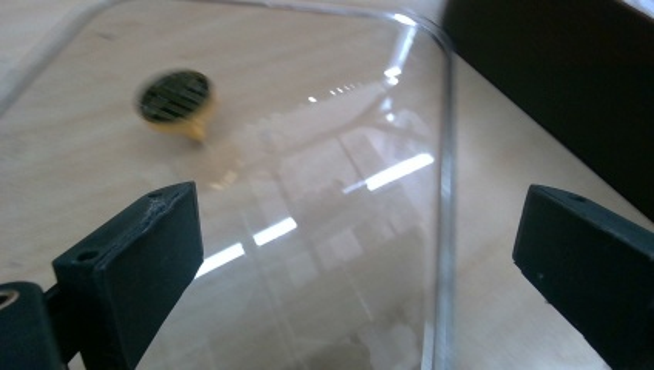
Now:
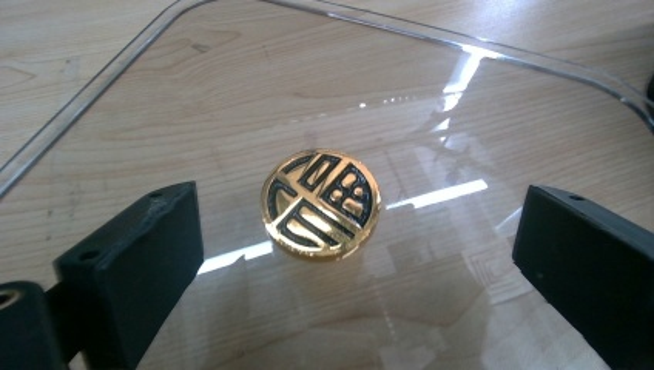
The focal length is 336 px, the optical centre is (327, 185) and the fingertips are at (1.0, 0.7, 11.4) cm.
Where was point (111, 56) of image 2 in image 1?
[28, 51]
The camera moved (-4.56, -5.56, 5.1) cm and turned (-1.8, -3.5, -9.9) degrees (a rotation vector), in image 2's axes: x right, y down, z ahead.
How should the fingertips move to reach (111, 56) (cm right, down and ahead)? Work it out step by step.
Same point in image 1: (28, 51)
Lens distortion: small
With the camera's turn undone = (28, 51) rotated by (1.8, 3.5, 9.9) degrees = (86, -1)
Parallax in y = -1 - 56 = -57 px
Pixels from centre = -1 - 185 = -186 px
Depth = (focal length * move down - pixels from centre * move ahead) / parallax = (336 * (-5.56) - (-186) * 5.1) / (-57) = (-1868.16 - (-948.6)) / (-57) = -919.56 / (-57) = 16.1 cm
Right of the camera = (x - centre x) * depth / focal length = (111 - 327) * 16.1 / 336 = -10.4 cm
Down from the camera = (y - centre y) * depth / focal length = (56 - 185) * 16.1 / 336 = -6.2 cm
From the fingertips = (right, down, depth) - fingertips = (-10.4, -6.2, 16.1) - (1.0, 0.7, 11.4) = (-11.4, -6.9, 4.7) cm
Is that point where the fingertips would close? no
